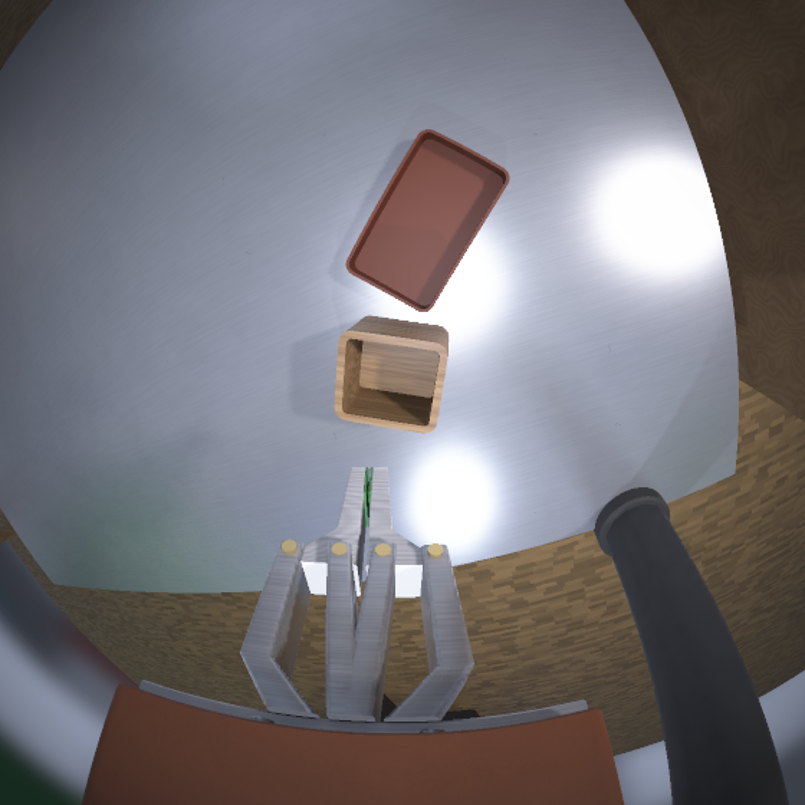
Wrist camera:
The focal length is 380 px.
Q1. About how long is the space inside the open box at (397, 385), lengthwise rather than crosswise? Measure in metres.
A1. 0.067

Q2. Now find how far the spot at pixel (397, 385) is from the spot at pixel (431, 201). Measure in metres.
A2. 0.160

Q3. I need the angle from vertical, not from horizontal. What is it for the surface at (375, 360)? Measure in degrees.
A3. 90

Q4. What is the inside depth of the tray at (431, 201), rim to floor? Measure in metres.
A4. 0.019

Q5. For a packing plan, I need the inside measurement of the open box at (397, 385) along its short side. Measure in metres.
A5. 0.058

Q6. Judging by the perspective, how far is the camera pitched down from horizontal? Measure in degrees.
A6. 66

